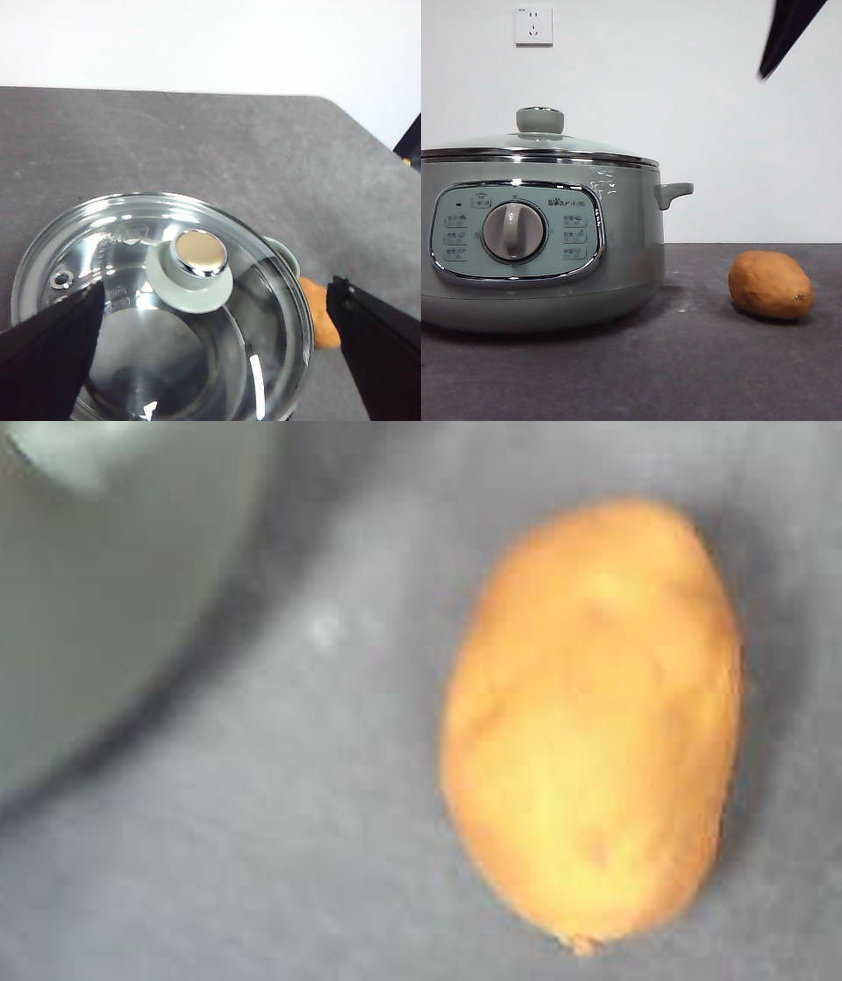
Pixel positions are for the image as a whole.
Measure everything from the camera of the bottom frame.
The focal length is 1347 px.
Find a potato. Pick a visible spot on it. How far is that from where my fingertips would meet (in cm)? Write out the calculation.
Where the fingertips would meet: pixel (408, 806), depth ~ 13.4 cm
Potato: pixel (594, 719), depth ~ 26.9 cm
Forward = object depth - fingertip depth = 26.9 - 13.4 = 13.5 cm
Right of the fingertips ~ 3.7 cm
Down from the fingertips ~ 0.9 cm
Straight-line distance = sqrt(forward**2 + right**2 + down**2) = sqrt(13.5**2 + 3.7**2 + 0.9**2) = 14.0 cm
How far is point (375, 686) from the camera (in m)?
0.343
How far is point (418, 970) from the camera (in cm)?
31.5
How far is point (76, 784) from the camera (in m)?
0.354
